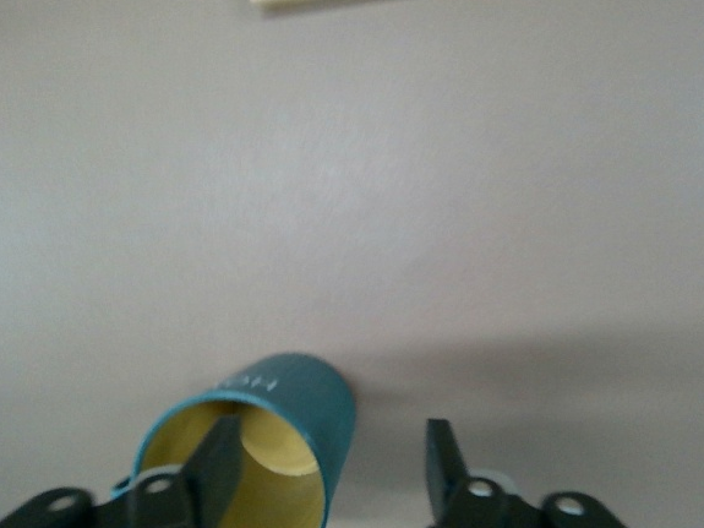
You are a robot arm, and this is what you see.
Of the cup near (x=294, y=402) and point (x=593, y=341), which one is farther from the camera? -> point (x=593, y=341)
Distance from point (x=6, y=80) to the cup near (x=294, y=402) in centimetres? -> 28.9
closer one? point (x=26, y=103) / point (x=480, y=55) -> point (x=480, y=55)
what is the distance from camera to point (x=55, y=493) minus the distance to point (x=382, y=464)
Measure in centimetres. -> -16.7
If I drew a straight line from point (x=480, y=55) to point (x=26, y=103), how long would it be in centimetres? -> 28.8
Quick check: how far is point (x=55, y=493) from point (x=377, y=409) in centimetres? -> 19.0
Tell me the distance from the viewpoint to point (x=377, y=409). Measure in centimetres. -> 27.6
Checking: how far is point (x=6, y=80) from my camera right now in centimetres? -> 31.4
